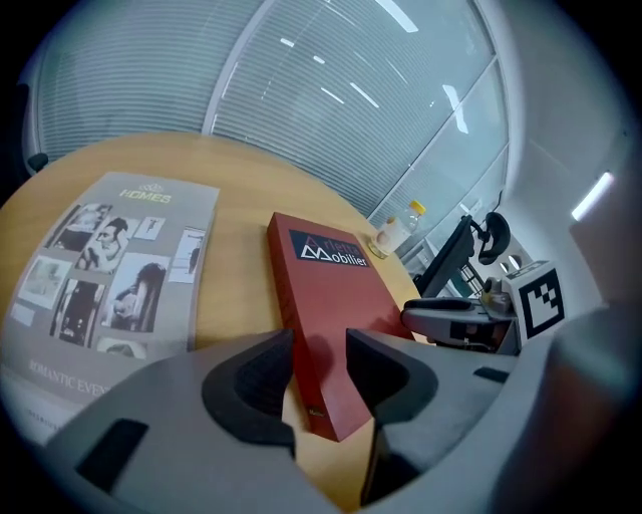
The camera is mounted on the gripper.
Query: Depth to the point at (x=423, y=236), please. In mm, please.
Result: 1675 mm
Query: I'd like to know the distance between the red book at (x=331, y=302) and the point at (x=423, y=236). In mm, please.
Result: 2015 mm
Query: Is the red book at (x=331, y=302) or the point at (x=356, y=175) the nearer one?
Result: the red book at (x=331, y=302)
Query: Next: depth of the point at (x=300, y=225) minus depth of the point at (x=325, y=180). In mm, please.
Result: -571 mm
